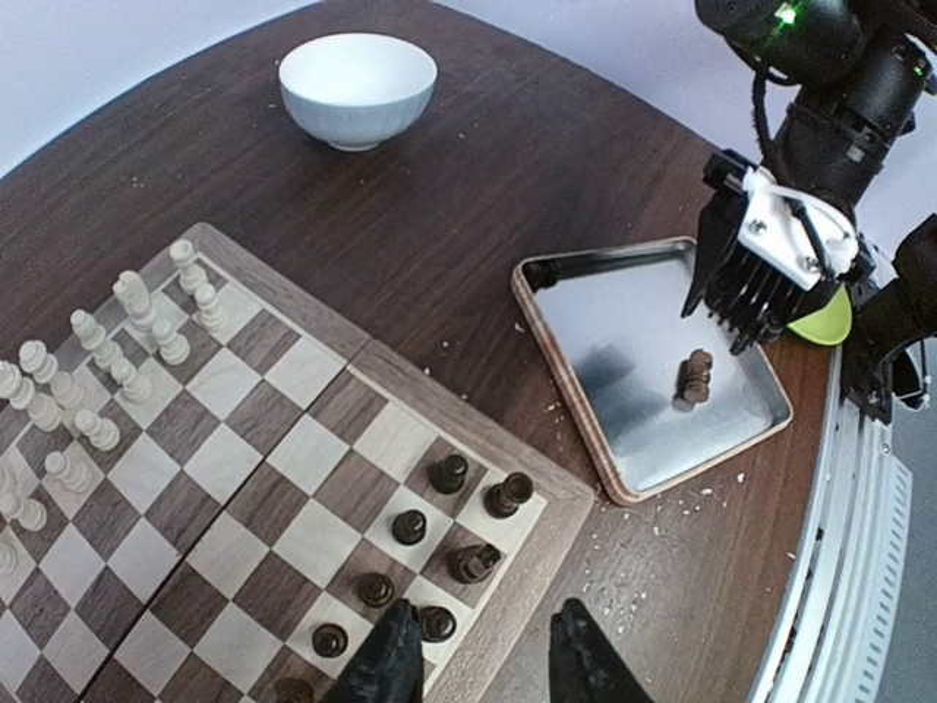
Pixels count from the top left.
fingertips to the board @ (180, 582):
0.164 meters
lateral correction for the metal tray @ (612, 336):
Right
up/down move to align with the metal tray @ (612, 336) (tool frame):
0.027 meters down
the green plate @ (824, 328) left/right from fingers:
0.309 meters to the right
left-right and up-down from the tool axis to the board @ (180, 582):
0.135 meters to the left, 0.073 meters down
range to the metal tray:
0.320 meters
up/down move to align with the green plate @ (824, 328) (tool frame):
0.037 meters down
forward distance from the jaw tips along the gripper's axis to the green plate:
0.297 meters
